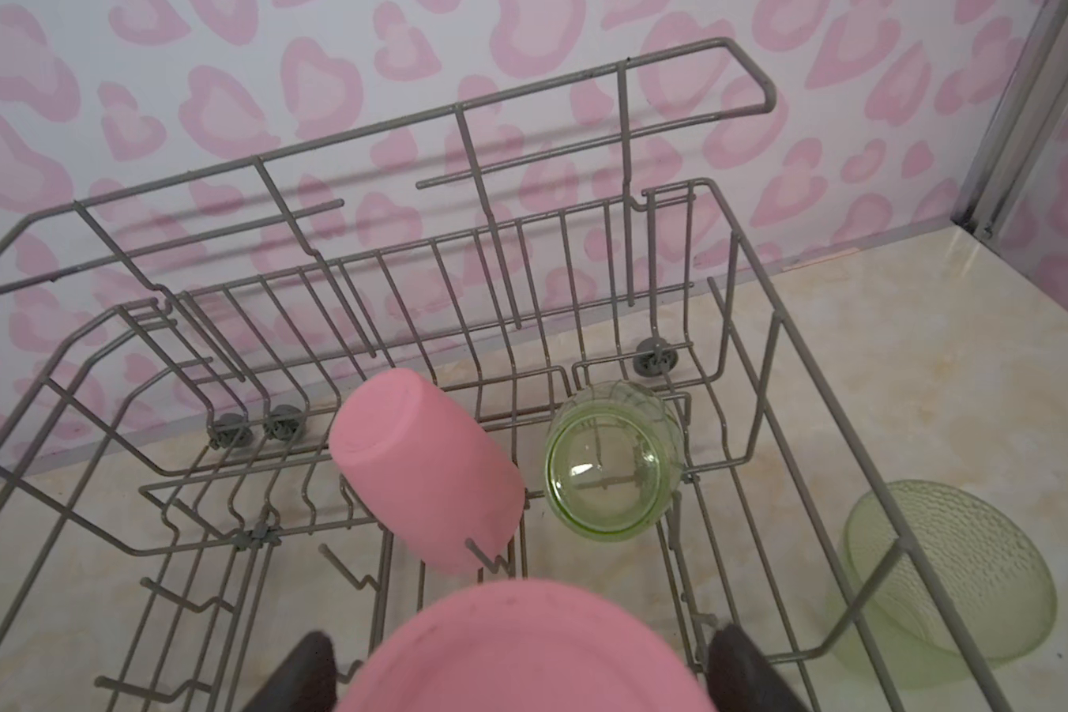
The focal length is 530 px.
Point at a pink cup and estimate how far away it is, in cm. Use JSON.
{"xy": [433, 475], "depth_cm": 26.7}
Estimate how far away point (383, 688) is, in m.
0.077
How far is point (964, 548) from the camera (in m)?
0.251
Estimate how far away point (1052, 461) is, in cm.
34.9
